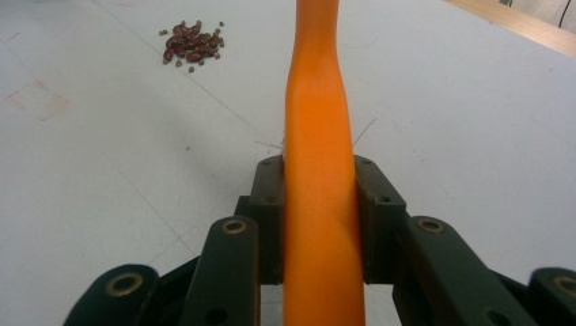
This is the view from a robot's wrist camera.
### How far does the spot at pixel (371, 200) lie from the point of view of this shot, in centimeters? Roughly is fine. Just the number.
8

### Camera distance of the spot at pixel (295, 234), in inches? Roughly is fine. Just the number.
3

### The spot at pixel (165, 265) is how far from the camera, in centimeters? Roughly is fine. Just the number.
17

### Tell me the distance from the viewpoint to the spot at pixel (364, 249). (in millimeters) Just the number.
80

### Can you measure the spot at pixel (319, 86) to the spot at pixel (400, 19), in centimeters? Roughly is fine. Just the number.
27

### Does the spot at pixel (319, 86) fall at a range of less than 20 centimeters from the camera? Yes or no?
yes

